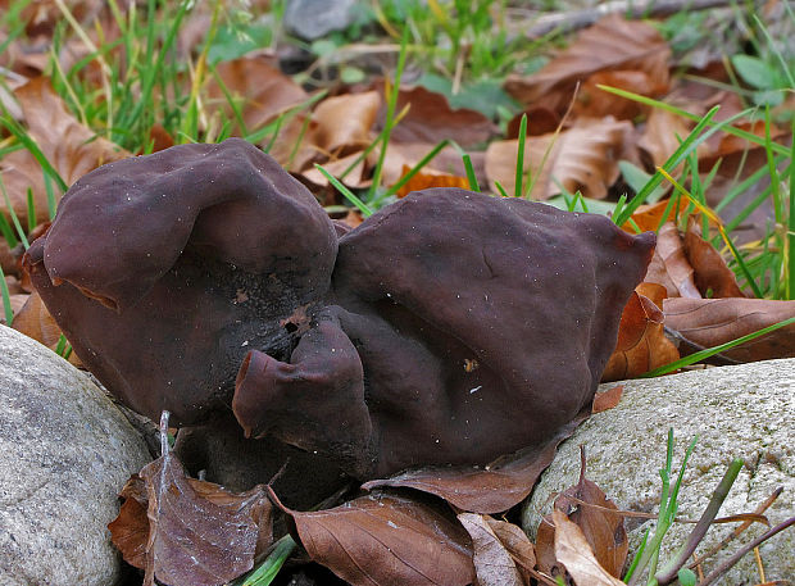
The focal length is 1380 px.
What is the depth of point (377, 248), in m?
0.222
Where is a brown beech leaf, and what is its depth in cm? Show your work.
Pixel: (487, 478)
Edge pixels: (364, 489), (587, 414)
Span in the image = sqrt((587 - 364)^2 + (489 - 414)^2) = 235 px
Actual span: about 3.8 cm
Depth = focal length * actual span / span in the image = 1380 * 3.8 / 235 = 22.3 cm
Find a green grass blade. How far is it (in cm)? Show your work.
Pixel: (694, 118)
Edge pixels: (599, 85), (786, 149)
Span in the image = sqrt((786 - 599)^2 + (149 - 85)^2) = 198 px
Actual span: about 4.5 cm
Depth = focal length * actual span / span in the image = 1380 * 4.5 / 198 = 31.4 cm
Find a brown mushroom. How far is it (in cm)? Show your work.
Pixel: (345, 335)
Edge pixels: (32, 268), (612, 345)
Span in the image = sqrt((612 - 32)^2 + (345 - 268)^2) = 585 px
Actual span: about 9.3 cm
Depth = focal length * actual span / span in the image = 1380 * 9.3 / 585 = 21.9 cm
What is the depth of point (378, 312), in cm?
22.5
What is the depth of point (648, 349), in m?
0.260
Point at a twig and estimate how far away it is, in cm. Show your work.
Pixel: (739, 527)
Edge pixels: (690, 568), (782, 489)
Span in the image = sqrt((782 - 690)^2 + (568 - 489)^2) = 121 px
Actual span: about 1.7 cm
Depth = focal length * actual span / span in the image = 1380 * 1.7 / 121 = 19.4 cm
